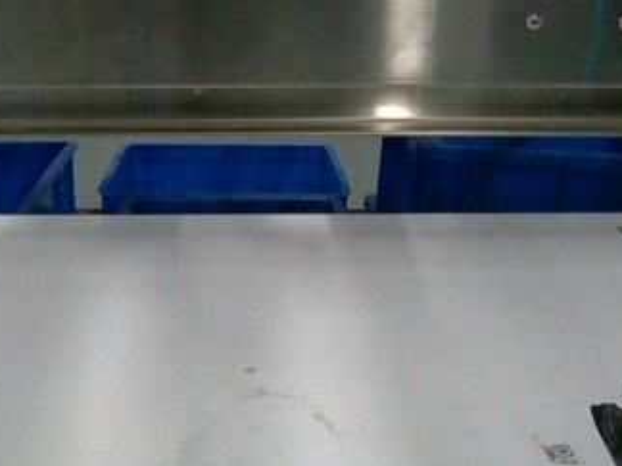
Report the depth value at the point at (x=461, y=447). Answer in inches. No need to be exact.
~15 inches
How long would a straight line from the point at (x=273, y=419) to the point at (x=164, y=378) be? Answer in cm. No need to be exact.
~7 centimetres
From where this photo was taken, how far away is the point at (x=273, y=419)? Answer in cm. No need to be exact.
~39 centimetres
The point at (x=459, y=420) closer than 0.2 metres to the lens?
No
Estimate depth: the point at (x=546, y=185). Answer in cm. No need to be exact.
~88 centimetres
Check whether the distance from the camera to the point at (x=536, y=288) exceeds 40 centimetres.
Yes
